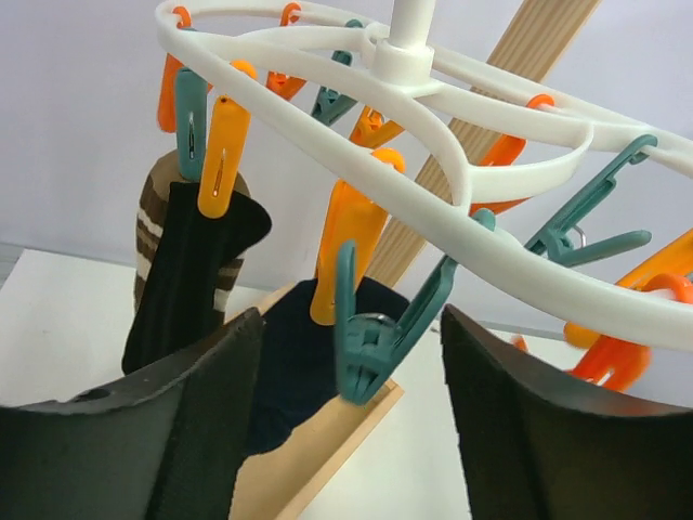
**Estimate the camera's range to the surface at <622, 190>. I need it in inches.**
26.2 inches

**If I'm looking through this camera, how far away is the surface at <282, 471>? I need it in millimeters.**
511 millimeters

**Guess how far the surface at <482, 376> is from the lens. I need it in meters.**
0.099 meters

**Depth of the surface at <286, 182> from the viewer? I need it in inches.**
22.7 inches

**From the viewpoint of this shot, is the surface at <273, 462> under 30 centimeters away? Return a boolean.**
False

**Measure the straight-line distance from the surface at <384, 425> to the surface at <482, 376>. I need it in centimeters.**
56.2 centimeters

